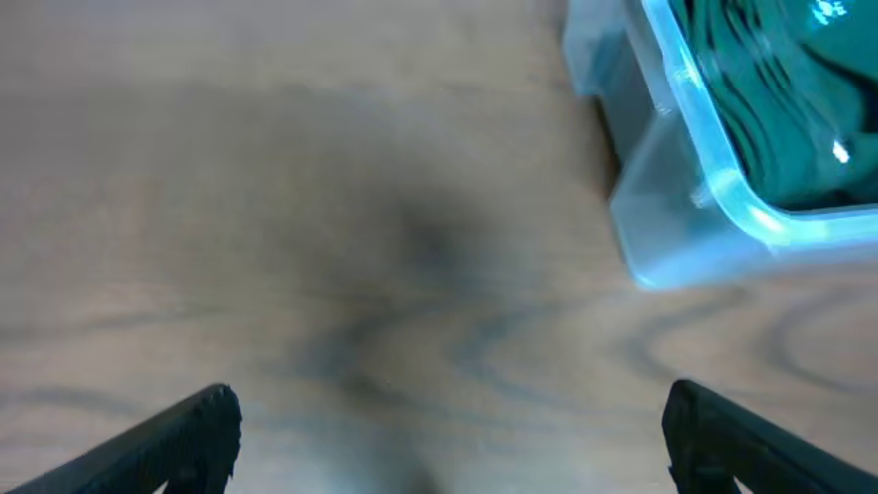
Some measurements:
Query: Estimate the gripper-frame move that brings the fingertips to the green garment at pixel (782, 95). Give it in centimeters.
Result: Move 17.3 cm right, 4.3 cm up and 16.5 cm forward.
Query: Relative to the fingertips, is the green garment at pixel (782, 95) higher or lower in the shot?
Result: The green garment at pixel (782, 95) is higher in the shot.
